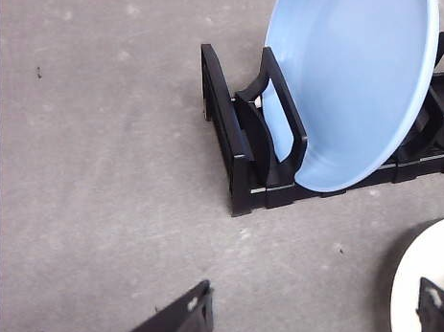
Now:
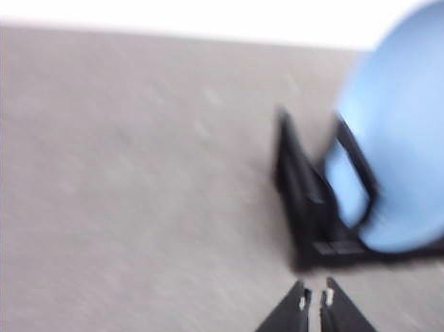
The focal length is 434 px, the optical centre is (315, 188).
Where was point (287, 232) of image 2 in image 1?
[222, 168]
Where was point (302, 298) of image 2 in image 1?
on the gripper
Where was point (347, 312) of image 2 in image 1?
on the gripper
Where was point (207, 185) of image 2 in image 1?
[135, 122]
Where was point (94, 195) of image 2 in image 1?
[17, 147]
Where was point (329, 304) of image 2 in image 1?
on the gripper
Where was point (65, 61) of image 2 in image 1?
out of view
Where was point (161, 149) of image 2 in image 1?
[81, 82]
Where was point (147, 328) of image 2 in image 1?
[92, 284]
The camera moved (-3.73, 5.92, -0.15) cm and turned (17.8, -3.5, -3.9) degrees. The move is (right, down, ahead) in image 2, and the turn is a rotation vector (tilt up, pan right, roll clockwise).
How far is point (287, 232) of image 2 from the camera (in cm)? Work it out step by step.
Same point in image 1: (222, 168)
Lens distortion: small
Without the rotation = (222, 168) rotated by (-17.8, 3.5, 3.9) degrees = (244, 299)
Parallax in y = 299 - 232 = 67 px
Pixels from centre = 299 - 188 = 111 px
Depth = (focal length * move down - pixels from centre * move ahead) / parallax = (434 * 5.92 - 111 * (-0.15)) / 67 = (2569.28 - (-16.65)) / 67 = 2585.93 / 67 = 38.6 cm
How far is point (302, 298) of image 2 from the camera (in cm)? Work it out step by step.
Same point in image 1: it moves with the camera, so can't triangulate
Estimated depth: about 11.5 cm
